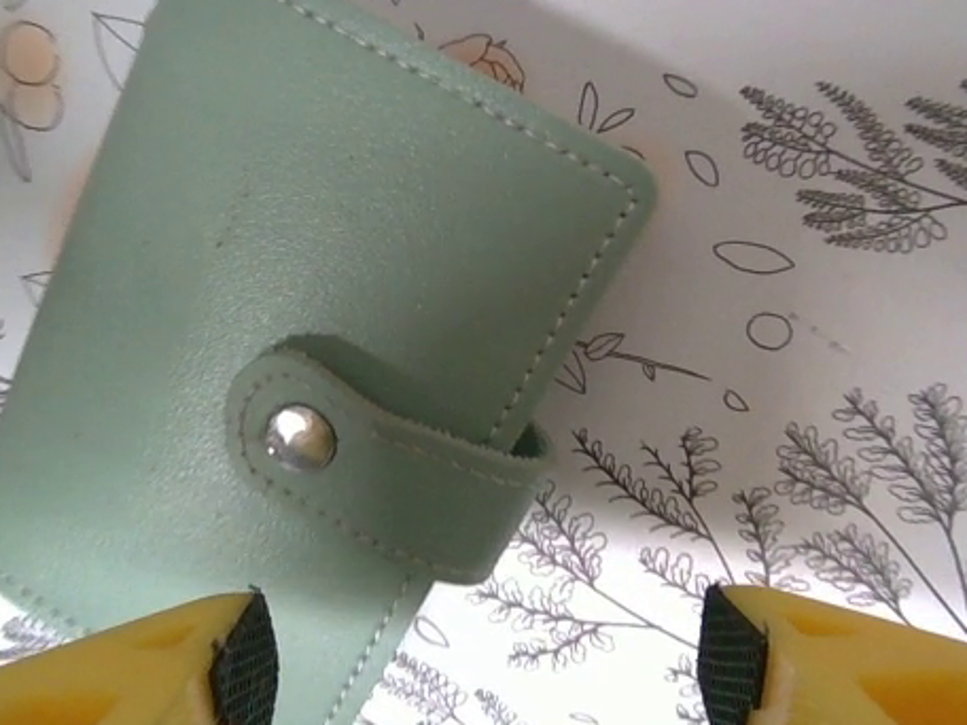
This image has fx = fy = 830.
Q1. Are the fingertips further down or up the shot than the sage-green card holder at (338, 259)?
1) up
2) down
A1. 2

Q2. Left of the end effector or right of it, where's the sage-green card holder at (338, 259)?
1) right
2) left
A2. 2

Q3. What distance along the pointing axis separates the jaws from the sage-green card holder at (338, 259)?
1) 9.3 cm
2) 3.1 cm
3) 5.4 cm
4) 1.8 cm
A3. 2

